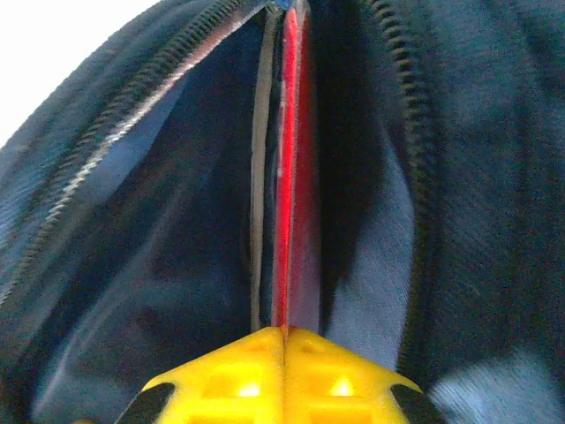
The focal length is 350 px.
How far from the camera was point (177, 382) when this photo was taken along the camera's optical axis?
0.06 metres

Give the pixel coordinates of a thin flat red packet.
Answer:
(291, 203)

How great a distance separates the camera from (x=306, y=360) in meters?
0.07

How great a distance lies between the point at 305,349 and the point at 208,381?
23mm

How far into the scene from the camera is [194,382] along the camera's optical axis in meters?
0.06

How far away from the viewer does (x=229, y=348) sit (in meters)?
0.08

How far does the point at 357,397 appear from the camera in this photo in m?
0.06

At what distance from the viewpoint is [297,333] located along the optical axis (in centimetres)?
8.7

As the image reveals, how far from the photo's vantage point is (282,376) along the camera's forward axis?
6.6cm

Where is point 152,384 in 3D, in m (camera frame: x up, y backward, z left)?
(-0.031, -0.063, 0.024)

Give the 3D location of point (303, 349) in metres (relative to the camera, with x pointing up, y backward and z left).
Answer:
(-0.030, -0.079, -0.005)

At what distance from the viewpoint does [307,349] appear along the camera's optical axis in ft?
0.26

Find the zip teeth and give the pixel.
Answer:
[414, 108]
